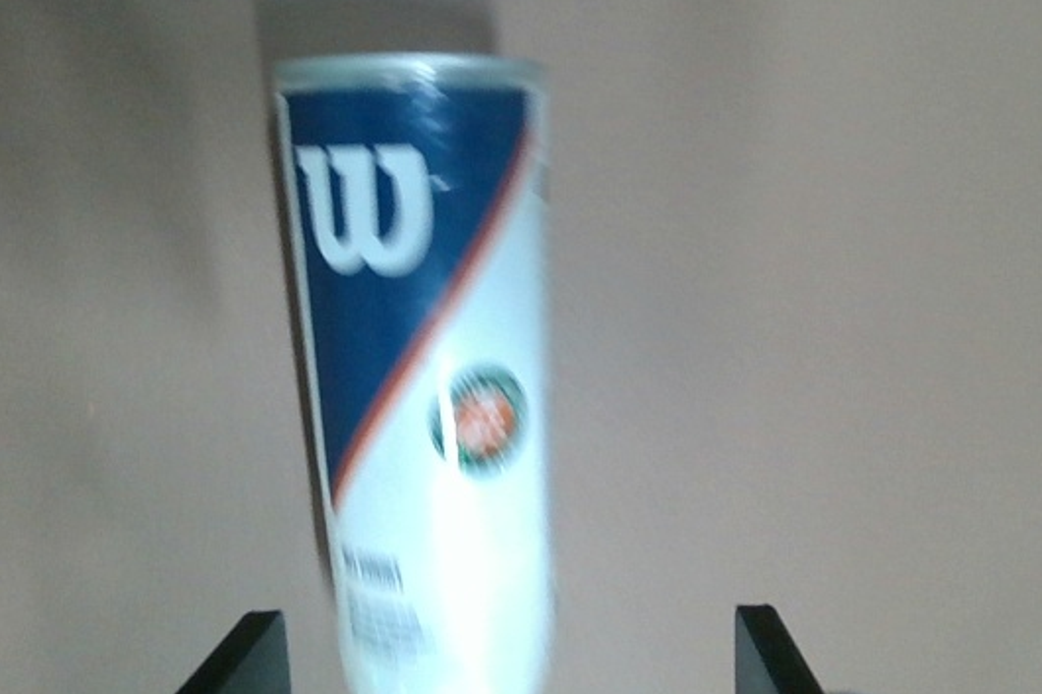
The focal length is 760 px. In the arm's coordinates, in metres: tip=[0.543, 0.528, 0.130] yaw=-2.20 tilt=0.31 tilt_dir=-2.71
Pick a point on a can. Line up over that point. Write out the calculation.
Can: at (411, 152)
Where the gripper would land: (469, 502)
Gap right in the image ≈ -0.010 m
Gap up in the image ≈ 0.098 m
Image right, in the arm's axes = (cos(yaw), sin(yaw)) = (cos(-2.20), sin(-2.20)) = (-0.589, -0.808)
Image up, in the arm's axes = (-sin(yaw), cos(yaw)) = (0.808, -0.589)
Move = gap right * image right + gap up * image up = -0.010 * (-0.589, -0.808) + 0.098 * (0.808, -0.589) = (0.085, -0.050) m
Goal = tip + move = (0.543, 0.528) + (0.085, -0.050) = (0.628, 0.478) m
Distance to move = sqrt(0.085^2 + (-0.050)^2) = 0.099 m
Lined up before moving (within 0.02 m)? 0.099 >= 0.02, so no
